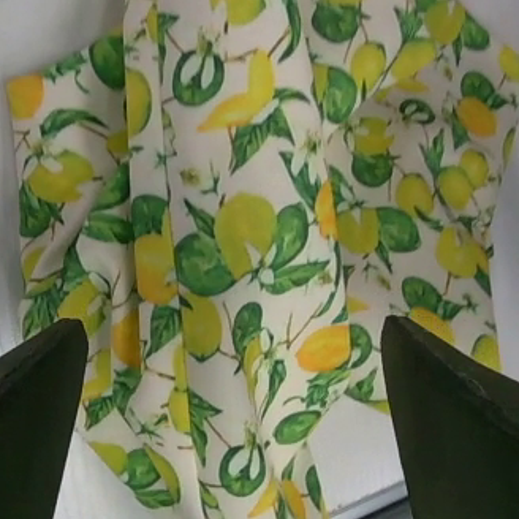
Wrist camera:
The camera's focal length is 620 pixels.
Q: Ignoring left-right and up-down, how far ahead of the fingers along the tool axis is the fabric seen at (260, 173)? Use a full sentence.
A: The forward offset of the fabric seen at (260, 173) from the gripper's fingertips along the gripper's pointing direction is 0.064 m.
